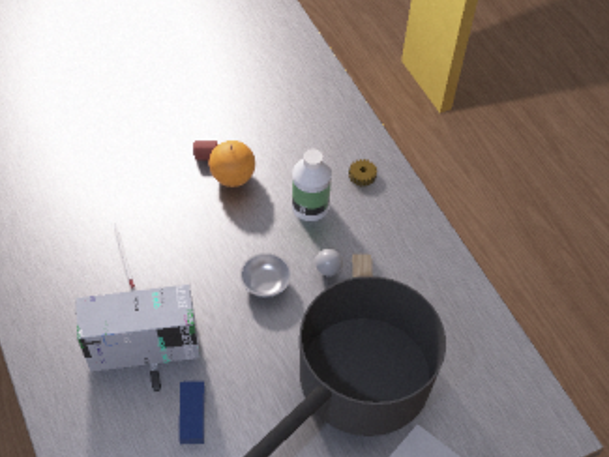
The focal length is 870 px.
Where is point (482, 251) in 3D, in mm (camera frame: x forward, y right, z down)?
(2480, 498, 67)

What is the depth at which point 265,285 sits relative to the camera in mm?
1362

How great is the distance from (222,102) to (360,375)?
593 millimetres

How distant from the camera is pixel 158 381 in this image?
1.251 m

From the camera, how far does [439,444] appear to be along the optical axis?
1215 mm

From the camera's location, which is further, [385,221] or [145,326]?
[385,221]

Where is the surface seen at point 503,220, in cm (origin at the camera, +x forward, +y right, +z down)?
(254.7, 56.9, -2.2)

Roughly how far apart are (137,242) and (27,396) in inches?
12.09

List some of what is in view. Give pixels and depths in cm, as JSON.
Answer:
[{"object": "bowl", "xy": [265, 274], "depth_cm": 137.4}, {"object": "box", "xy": [137, 328], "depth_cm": 119.8}, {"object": "block", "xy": [192, 412], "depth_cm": 121.4}]

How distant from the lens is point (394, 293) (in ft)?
4.137

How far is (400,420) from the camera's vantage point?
47.18 inches

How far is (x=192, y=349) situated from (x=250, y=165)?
1.114 ft

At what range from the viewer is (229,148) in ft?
4.707

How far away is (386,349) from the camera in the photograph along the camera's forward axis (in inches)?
51.24

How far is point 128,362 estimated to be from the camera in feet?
4.146

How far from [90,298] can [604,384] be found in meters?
1.511
